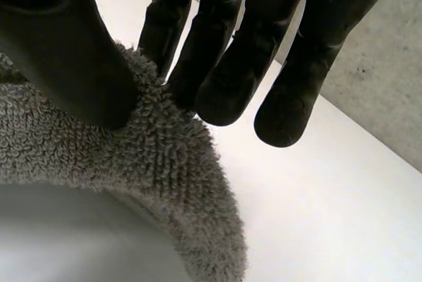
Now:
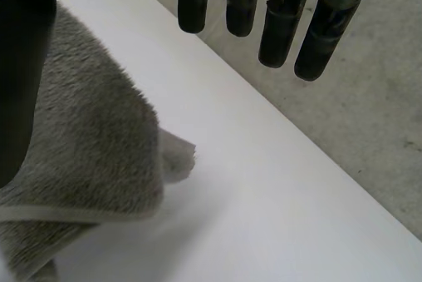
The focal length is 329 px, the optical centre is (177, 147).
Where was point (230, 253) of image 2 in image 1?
[307, 255]
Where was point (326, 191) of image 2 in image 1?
[396, 188]
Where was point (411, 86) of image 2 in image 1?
out of view
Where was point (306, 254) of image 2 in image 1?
[384, 256]
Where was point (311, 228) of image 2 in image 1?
[385, 228]
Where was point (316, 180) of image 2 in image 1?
[383, 178]
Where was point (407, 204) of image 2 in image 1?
out of view
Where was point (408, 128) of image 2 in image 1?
out of view
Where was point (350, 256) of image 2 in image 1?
out of view
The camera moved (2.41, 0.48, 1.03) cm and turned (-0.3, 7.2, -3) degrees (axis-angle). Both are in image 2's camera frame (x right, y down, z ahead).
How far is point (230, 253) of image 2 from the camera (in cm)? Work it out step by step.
Same point in image 1: (307, 255)
Lens distortion: small
Without the rotation = (307, 255) rotated by (0.3, -7.2, 3) degrees = (256, 254)
Disparity in x = 256 - 230 = 26 px
Pixels from centre = 256 - 177 = 79 px
Depth = (focal length × move right - pixels from centre × move ahead) / disparity = (329 × 2.41 - 79 × 1.03) / 26 = (792.89 - 81.37) / 26 = 711.52 / 26 = 27.4 cm
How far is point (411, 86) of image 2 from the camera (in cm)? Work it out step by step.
Same point in image 1: out of view, so can't triangulate
Estimated depth ≈ 52.1 cm
